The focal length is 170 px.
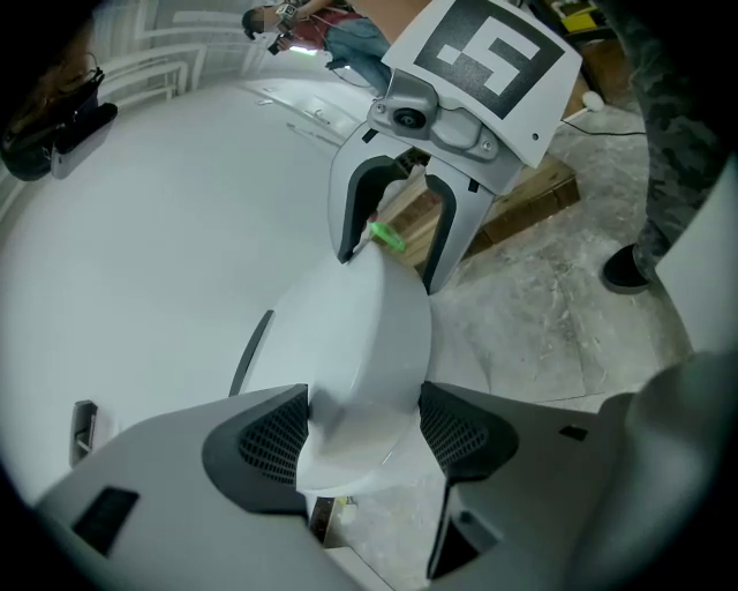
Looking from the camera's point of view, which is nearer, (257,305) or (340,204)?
(340,204)

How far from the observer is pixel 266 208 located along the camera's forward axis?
2.598 ft

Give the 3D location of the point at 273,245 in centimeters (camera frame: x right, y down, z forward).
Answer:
(-45.4, -24.7, 75.9)

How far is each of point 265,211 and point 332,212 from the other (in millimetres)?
905

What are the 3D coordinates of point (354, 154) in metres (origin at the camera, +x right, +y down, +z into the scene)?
(-0.010, -0.100, 0.102)

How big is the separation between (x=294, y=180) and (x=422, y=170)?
0.806 meters

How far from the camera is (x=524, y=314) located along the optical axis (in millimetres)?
375

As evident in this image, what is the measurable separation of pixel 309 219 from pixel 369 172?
0.954 m

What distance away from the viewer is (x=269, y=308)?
66.2cm

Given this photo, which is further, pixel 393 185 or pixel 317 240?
pixel 393 185

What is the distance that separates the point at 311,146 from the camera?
1.182 meters

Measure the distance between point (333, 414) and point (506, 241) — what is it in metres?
0.693

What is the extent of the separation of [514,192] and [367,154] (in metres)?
0.617

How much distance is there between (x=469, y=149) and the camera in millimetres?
76

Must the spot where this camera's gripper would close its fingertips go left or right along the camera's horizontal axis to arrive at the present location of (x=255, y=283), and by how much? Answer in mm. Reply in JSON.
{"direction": "left", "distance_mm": 485}

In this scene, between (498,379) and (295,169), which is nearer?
(498,379)

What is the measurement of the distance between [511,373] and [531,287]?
238 mm

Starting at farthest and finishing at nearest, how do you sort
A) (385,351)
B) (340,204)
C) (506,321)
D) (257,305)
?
(257,305) > (506,321) > (340,204) > (385,351)

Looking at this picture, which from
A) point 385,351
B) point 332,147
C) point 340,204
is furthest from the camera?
point 332,147

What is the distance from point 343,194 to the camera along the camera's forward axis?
11.9 cm

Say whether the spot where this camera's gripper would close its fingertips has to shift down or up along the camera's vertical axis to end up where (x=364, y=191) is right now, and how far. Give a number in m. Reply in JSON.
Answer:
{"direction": "up", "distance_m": 0.138}

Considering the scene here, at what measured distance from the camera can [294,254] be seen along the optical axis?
0.810 m

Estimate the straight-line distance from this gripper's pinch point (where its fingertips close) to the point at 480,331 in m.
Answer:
0.484

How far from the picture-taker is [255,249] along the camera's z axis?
700mm

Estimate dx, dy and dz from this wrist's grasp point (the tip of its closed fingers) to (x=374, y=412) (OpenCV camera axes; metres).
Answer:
(-0.005, 0.008, -0.028)

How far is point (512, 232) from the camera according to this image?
47.3 cm

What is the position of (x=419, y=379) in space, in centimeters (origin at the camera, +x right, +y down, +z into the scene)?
(2.9, 4.7, 9.3)
